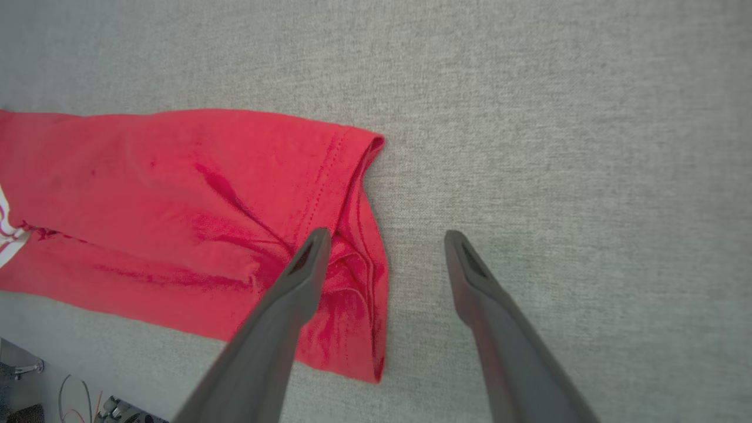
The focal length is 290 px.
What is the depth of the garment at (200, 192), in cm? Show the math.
Real span ~ 13.4 cm
Edges: (176, 329), (215, 109)
Span in the image = sqrt((215 - 176)**2 + (329 - 109)**2) = 223 px
Distance = focal length * real span / span in the image = 290 * 13.4 / 223 = 17.4 cm
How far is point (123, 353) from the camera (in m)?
0.203
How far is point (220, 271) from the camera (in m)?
0.156
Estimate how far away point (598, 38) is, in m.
0.113
